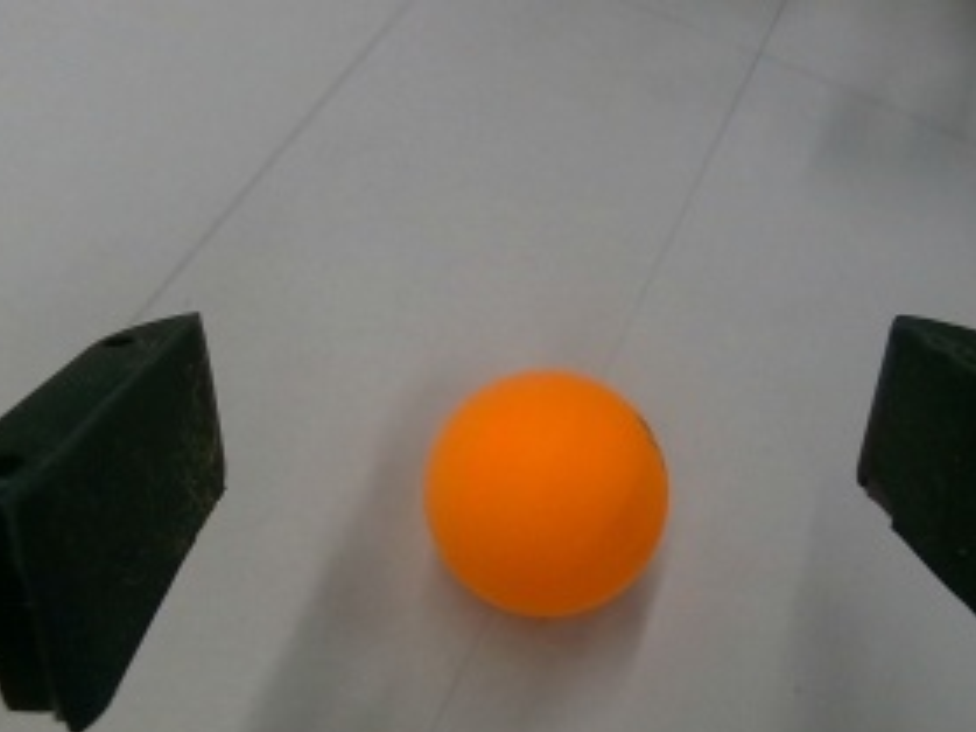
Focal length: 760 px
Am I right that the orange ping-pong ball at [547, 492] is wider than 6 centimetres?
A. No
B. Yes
A. No
